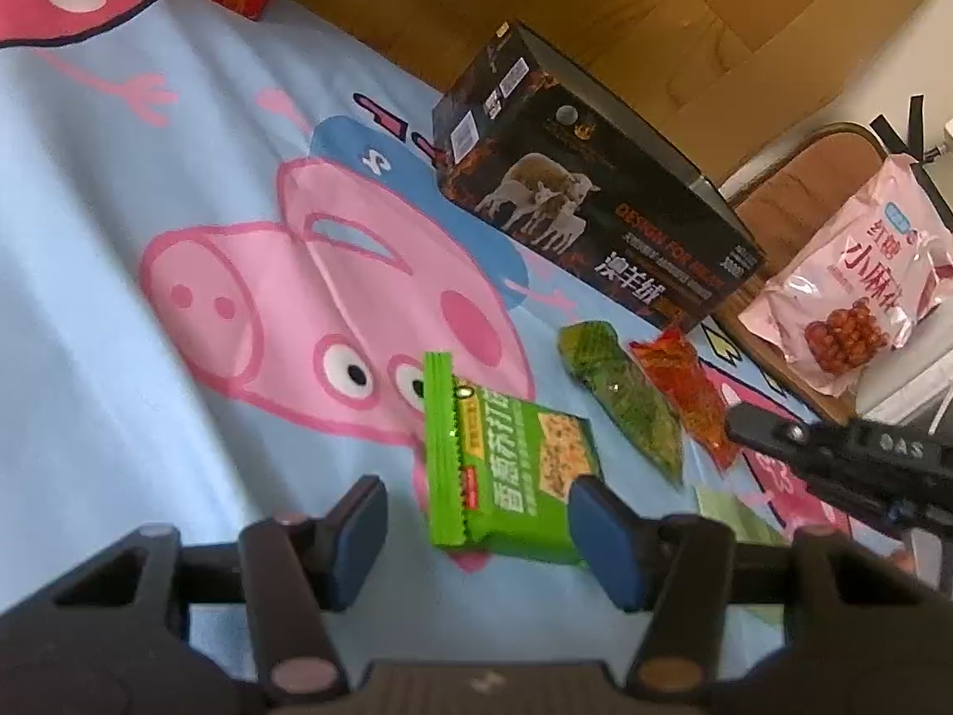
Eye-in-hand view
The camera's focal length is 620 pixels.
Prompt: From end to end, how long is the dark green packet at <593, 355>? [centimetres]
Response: Looks like 8.9 centimetres.

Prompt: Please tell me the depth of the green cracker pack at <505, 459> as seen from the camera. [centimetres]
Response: 19.4 centimetres.

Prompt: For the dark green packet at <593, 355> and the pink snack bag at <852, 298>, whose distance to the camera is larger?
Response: I'd go with the pink snack bag.

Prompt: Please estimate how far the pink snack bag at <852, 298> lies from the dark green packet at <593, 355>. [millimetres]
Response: 386 millimetres

